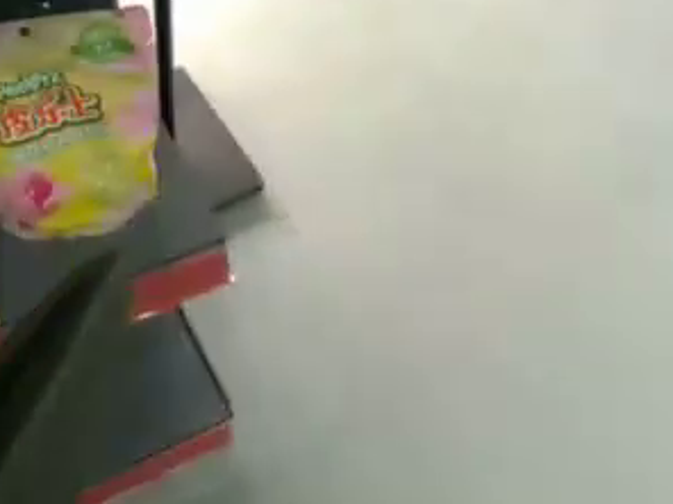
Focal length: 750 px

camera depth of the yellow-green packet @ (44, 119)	0.58 metres
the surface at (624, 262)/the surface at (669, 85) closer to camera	The surface at (624, 262)
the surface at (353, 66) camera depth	1.59 metres
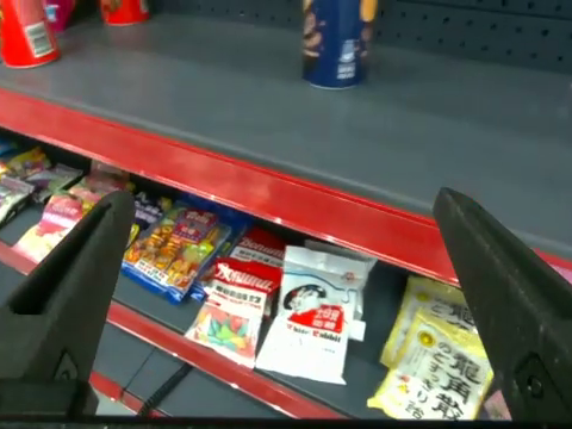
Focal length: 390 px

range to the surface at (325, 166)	0.31 metres
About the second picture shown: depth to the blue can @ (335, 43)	0.38 metres
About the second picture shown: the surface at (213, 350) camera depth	0.63 metres
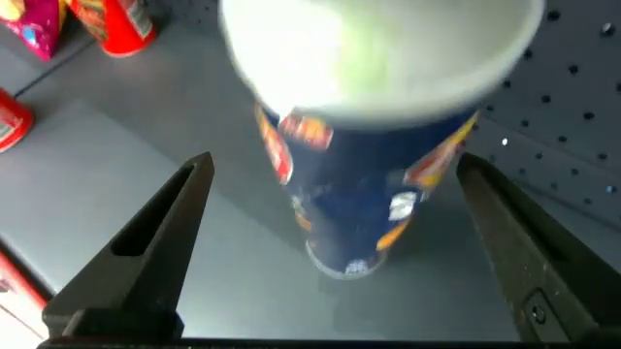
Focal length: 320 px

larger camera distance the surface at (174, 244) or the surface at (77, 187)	The surface at (77, 187)
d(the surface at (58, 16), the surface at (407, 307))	0.48 metres
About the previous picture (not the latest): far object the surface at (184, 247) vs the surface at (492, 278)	The surface at (184, 247)
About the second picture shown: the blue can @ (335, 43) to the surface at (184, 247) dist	0.49 metres
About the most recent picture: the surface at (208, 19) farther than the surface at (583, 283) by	0.30 metres
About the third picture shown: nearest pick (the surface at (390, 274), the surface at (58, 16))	The surface at (390, 274)
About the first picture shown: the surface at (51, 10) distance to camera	0.77 metres
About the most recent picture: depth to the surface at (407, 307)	0.24 metres
